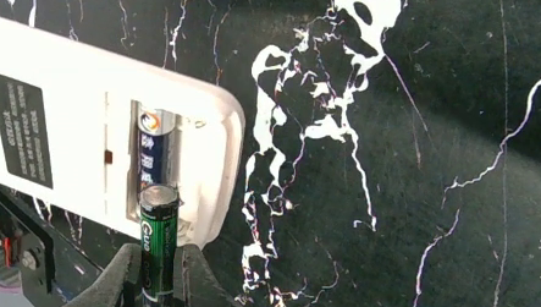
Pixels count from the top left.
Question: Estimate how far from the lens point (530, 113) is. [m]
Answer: Approximately 0.185 m.

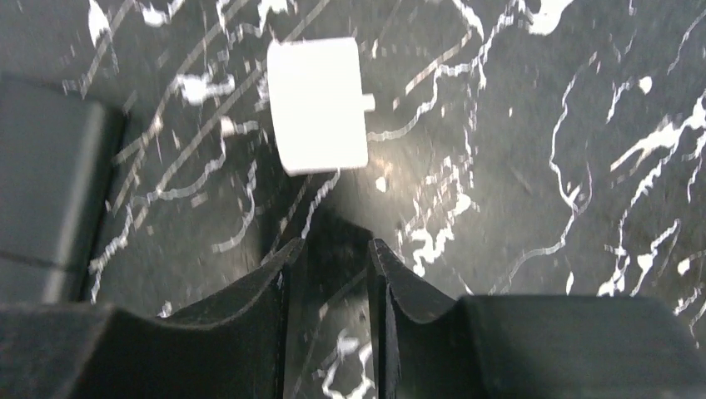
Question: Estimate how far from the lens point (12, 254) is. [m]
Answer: Approximately 0.128 m.

